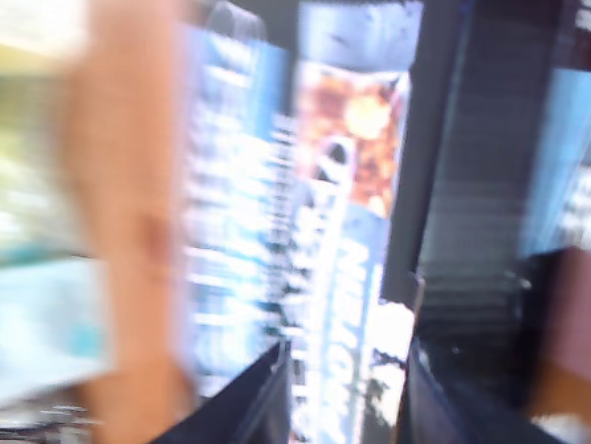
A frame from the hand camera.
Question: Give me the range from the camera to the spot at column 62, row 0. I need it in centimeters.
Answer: 46.2 centimeters

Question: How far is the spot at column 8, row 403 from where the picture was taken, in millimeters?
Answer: 529 millimeters

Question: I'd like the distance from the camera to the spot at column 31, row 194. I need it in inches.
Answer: 20.0 inches

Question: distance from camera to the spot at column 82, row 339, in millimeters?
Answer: 532 millimeters

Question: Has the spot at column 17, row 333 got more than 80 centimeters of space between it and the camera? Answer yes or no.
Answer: no

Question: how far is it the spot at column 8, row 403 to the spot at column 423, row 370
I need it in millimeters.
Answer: 513 millimeters

